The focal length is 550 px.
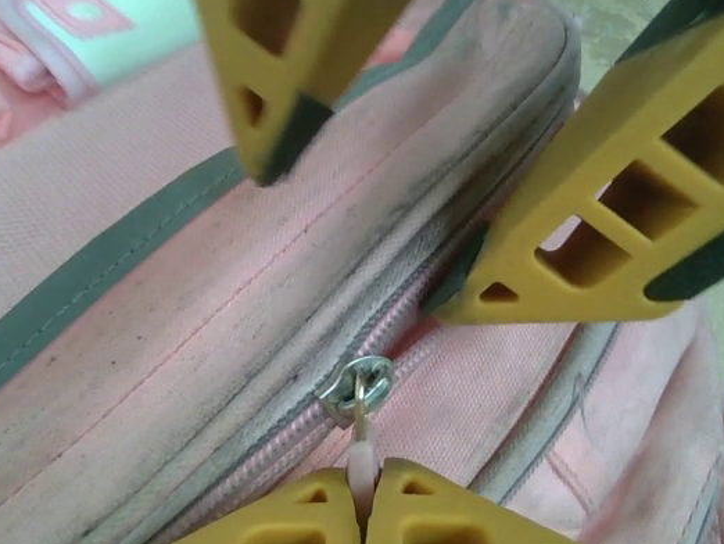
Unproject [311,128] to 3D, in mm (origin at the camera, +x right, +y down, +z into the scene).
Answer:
(-8, -22, 83)

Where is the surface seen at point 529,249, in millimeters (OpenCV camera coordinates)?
(22, -3, 72)

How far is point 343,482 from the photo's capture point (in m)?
0.08

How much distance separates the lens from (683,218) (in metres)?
0.06

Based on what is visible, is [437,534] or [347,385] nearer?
[437,534]

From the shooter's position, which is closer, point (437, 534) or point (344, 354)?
point (437, 534)

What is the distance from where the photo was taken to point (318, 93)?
7.9 cm

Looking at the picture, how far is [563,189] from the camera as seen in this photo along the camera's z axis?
6.6cm

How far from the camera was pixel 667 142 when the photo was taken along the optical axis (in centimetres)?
6.2

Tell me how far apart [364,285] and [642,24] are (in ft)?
1.28

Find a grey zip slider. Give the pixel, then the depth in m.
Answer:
(361,382), 0.096 m

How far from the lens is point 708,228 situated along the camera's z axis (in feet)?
0.20

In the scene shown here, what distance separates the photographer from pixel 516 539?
6.5 cm

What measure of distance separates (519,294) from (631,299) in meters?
0.01

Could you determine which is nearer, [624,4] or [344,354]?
[344,354]

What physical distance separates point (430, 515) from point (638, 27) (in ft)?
1.36

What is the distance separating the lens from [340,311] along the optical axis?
94mm
